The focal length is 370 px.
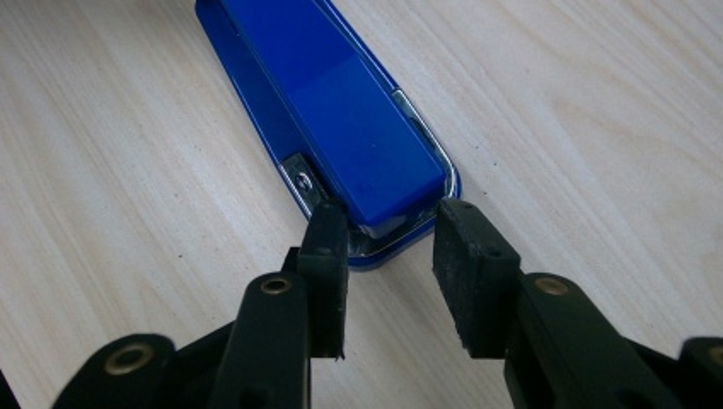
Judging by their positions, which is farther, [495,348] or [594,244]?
[594,244]

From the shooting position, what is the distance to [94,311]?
14.9 centimetres

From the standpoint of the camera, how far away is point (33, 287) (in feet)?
0.50

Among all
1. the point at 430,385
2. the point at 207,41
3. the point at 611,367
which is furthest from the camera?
the point at 207,41

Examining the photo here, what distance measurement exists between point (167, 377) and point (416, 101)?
5.03 inches

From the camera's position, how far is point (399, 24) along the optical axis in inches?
6.14

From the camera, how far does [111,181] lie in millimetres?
156

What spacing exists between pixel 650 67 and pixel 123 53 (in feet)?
0.73

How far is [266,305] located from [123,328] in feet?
0.39

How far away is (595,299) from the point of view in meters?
0.14

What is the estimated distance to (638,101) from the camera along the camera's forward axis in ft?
0.47

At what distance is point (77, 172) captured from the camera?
0.16 metres

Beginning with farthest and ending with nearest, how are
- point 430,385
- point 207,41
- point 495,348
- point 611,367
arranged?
point 207,41, point 430,385, point 495,348, point 611,367

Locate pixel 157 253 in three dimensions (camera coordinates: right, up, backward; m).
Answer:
(-0.083, -0.020, -0.150)

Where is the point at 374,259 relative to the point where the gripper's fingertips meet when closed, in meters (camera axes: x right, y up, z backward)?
(-0.004, -0.014, -0.021)

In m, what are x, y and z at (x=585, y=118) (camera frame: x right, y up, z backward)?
(0.088, 0.034, -0.145)

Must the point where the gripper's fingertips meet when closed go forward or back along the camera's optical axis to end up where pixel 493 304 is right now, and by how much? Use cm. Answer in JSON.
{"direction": "back", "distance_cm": 3.7}

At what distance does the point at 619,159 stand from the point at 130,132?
7.87 inches

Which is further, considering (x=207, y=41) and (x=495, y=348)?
(x=207, y=41)

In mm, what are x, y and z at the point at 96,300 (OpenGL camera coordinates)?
(-107, -39, -149)

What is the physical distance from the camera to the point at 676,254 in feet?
0.44

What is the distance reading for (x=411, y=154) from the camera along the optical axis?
94 mm

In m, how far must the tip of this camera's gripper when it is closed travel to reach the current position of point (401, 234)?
0.008

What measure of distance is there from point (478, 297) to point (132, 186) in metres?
0.15

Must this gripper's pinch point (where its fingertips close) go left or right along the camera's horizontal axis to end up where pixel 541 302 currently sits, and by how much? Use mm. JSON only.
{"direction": "right", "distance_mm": 23}

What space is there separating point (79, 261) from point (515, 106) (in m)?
0.19
